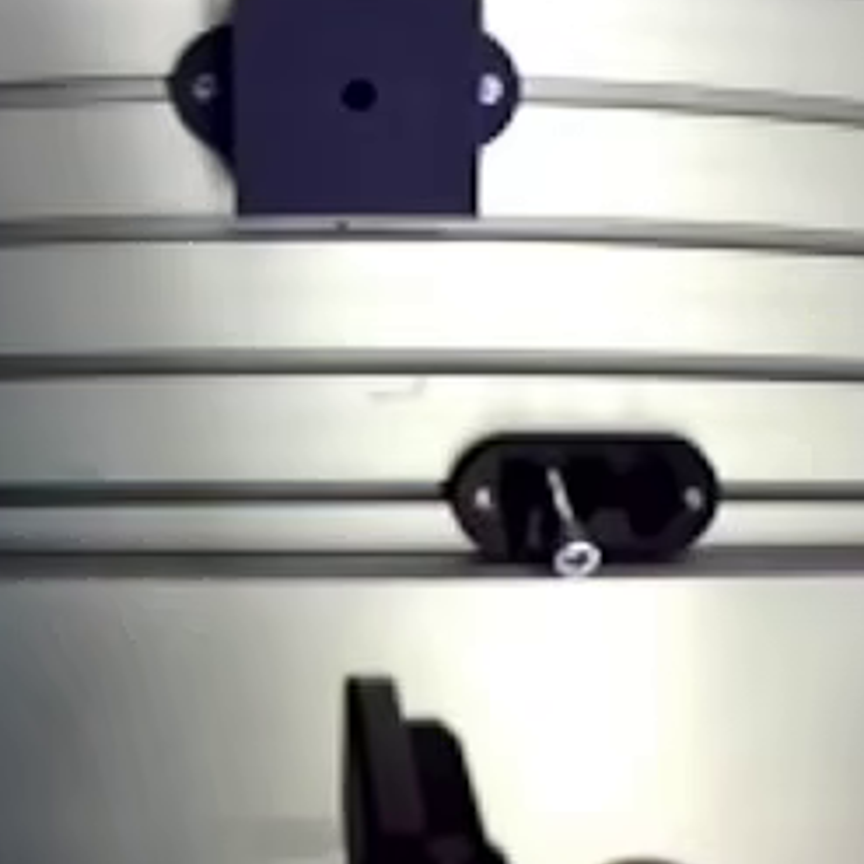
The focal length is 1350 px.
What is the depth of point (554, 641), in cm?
51.2
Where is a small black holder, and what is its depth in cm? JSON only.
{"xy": [344, 89], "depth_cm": 37.9}
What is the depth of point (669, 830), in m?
0.55
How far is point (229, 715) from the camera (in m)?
0.53
